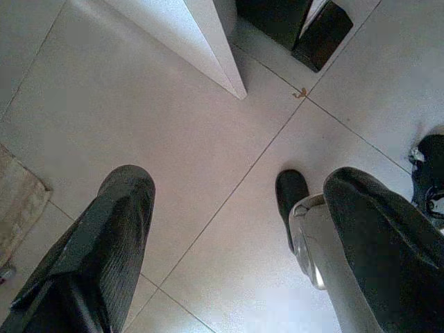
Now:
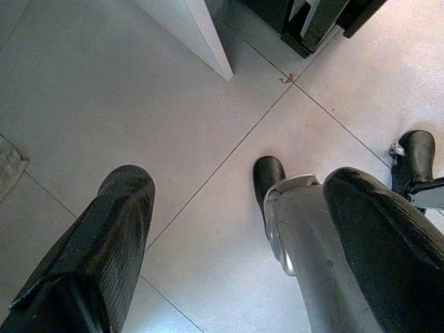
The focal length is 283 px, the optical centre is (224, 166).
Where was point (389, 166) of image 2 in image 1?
[409, 173]
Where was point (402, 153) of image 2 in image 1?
[422, 159]
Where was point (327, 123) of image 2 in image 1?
[343, 134]
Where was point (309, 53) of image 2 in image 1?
[320, 67]
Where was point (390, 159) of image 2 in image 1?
[410, 165]
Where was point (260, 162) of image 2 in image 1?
[281, 176]
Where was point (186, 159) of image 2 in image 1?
[205, 179]
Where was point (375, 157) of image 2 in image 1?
[395, 164]
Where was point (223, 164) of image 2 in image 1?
[243, 181]
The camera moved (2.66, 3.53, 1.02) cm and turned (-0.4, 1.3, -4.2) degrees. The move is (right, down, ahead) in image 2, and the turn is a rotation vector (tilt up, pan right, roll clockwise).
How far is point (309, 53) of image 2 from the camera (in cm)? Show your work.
In image 1: (320, 67)
Lens distortion: small
With the camera's turn undone = (320, 67) rotated by (0.4, -1.3, 4.2) degrees = (320, 73)
Shift in y = 73 - 53 = 20 px
Pixels from centre = 73 - 166 = -93 px
Depth = (focal length * move down - pixels from centre * move ahead) / shift = (283 * 3.53 - (-93) * 1.02) / 20 = (998.99 - (-94.86)) / 20 = 1093.85 / 20 = 54.7 cm
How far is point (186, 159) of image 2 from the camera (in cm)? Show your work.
In image 1: (205, 179)
Lens distortion: small
With the camera's turn undone = (205, 179) rotated by (0.4, -1.3, 4.2) degrees = (198, 175)
Shift in y = 175 - 159 = 16 px
Pixels from centre = 175 - 166 = 9 px
Depth = (focal length * move down - pixels from centre * move ahead) / shift = (283 * 3.53 - 9 * 1.02) / 16 = (998.99 - 9.18) / 16 = 989.81 / 16 = 61.9 cm
